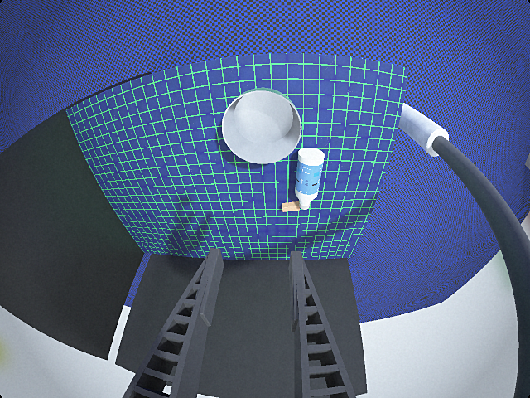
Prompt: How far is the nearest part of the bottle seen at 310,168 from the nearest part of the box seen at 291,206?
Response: 0.4 inches

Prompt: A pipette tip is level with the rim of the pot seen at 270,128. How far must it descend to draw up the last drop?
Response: 2.9 inches

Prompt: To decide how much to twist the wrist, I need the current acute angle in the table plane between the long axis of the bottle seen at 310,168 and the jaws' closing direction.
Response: 90°

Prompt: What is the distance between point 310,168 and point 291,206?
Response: 6.6 inches

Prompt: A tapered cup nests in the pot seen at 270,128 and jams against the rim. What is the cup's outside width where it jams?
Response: 6.0 inches

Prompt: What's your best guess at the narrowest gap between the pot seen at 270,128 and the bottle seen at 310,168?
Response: 1.4 inches

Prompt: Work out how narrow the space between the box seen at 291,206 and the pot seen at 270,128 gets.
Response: 7.5 inches

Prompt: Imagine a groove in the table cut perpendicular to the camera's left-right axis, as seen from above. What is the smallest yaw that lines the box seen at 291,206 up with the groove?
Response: 76°

